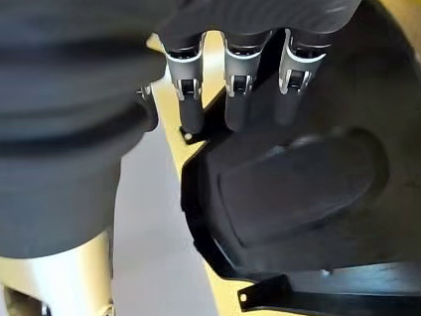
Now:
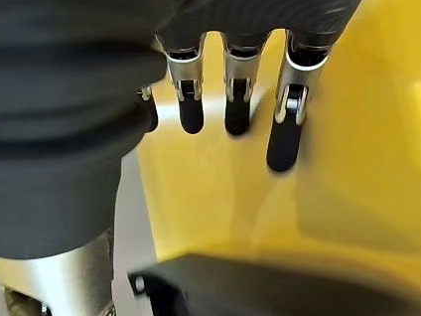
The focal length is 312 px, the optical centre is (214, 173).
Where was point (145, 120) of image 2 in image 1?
on the gripper
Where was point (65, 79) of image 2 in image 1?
on the gripper
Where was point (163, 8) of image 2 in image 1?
on the gripper
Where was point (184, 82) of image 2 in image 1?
on the gripper
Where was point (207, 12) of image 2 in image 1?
on the gripper
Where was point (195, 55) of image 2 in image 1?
on the gripper
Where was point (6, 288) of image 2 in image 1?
on the gripper
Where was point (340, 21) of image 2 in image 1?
on the gripper
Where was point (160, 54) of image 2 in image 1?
on the gripper
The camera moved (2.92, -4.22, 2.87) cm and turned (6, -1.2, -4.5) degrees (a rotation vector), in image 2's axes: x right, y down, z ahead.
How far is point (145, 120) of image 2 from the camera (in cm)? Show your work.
In image 1: it moves with the camera, so can't triangulate
Depth by eye ≈ 7.2 cm
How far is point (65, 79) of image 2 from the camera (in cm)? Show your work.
In image 1: it moves with the camera, so can't triangulate
Depth by eye ≈ 5.1 cm
